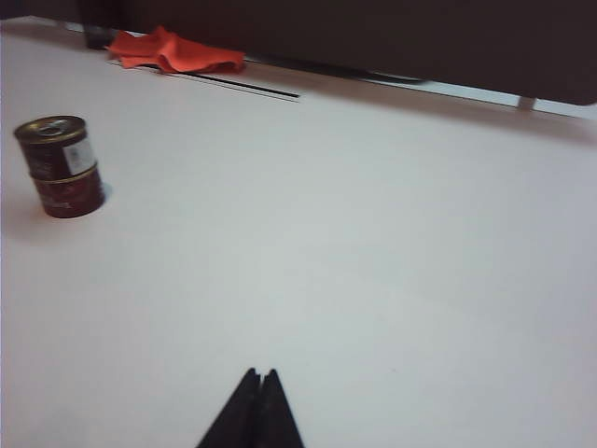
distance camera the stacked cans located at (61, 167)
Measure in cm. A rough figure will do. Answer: Approx. 35 cm.
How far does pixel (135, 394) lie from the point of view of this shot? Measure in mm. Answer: Approx. 237 mm.
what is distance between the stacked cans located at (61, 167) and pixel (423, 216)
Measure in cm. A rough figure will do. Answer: Approx. 32 cm.
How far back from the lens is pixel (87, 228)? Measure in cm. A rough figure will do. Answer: Approx. 36 cm.
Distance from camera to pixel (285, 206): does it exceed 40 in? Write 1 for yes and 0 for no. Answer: 0
